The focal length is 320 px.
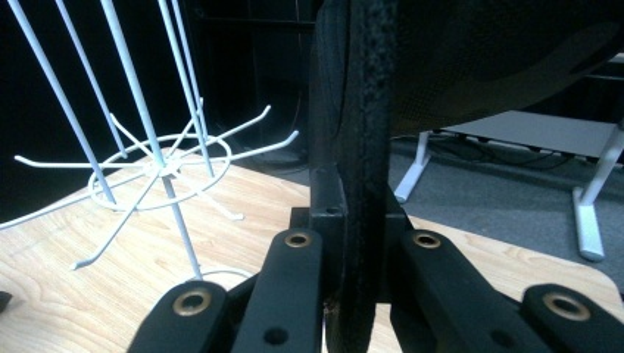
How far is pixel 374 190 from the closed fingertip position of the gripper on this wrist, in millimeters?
52

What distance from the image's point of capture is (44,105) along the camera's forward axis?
26.86 inches

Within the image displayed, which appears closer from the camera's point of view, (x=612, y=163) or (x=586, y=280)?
(x=586, y=280)

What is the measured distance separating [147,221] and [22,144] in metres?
0.411

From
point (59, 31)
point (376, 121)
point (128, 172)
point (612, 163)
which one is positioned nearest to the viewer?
point (376, 121)

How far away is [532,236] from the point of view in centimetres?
133.8

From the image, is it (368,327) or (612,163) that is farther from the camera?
(612,163)

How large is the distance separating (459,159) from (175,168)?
193.2cm

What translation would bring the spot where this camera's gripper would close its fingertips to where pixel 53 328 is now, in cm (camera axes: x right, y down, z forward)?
(-29.2, 16.1, 23.6)

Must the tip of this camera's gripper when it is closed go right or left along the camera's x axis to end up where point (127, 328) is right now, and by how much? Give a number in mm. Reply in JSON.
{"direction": "left", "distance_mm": 210}

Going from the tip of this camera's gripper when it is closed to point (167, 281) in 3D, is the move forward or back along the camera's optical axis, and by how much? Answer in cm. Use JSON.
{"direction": "forward", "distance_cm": 28.8}

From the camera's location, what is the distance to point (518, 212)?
4.839 ft

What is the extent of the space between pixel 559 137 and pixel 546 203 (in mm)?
322

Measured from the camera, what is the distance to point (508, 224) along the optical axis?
140.5 cm

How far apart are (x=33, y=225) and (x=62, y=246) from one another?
0.297 feet

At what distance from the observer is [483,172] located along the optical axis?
5.797 ft

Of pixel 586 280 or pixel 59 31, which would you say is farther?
pixel 59 31

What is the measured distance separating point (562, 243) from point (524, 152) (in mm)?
833

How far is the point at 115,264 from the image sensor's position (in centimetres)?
42.6

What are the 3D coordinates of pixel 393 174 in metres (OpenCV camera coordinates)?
(0.450, -0.010, 1.753)

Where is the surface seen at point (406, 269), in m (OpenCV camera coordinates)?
(0.021, 0.021, 0.071)

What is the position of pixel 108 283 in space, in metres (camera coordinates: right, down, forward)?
(-0.256, 0.135, 0.399)

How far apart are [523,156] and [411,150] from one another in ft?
2.165

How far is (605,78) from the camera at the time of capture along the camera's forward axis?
4.324 ft

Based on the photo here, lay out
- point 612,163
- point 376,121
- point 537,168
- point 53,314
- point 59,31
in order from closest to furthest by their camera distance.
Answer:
1. point 376,121
2. point 53,314
3. point 59,31
4. point 612,163
5. point 537,168

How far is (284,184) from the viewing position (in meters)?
0.582

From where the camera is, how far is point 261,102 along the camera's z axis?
5.283 ft
